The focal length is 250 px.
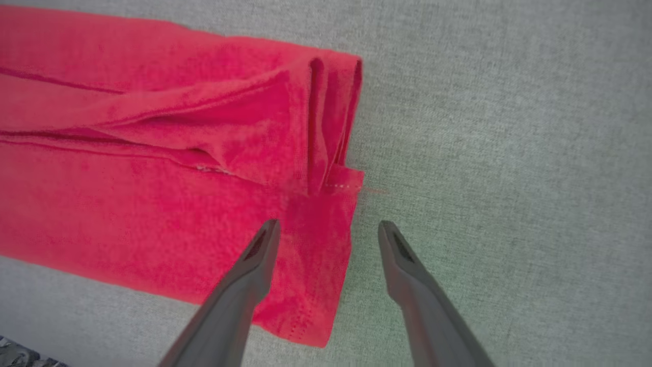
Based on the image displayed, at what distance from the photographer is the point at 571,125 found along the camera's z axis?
11.3 cm

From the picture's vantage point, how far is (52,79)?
0.410 ft

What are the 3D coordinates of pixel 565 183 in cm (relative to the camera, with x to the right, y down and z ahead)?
(11.3, -0.8, 11.5)

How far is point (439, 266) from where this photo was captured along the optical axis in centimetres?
12.3

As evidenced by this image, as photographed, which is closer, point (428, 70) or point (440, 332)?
point (440, 332)

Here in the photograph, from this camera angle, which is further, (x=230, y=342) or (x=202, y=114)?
(x=202, y=114)

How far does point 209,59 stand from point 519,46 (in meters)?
0.143

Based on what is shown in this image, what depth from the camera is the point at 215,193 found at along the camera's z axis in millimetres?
123

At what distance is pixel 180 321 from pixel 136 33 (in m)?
0.155

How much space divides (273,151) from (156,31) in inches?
3.36

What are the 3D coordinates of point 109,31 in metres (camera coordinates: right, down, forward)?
(-0.108, -0.085, 0.120)

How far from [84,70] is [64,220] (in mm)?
84

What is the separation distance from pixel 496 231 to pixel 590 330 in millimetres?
74

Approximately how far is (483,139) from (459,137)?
0.035 feet

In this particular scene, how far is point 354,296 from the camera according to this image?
0.130m

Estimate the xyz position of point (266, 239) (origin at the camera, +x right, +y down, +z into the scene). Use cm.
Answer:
(-2.2, 1.4, 9.1)

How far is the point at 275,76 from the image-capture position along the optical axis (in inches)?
3.94

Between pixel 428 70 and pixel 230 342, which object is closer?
pixel 230 342

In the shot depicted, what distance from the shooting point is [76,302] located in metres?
0.153

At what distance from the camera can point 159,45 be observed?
11.7 cm

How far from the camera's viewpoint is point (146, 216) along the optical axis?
0.432 ft
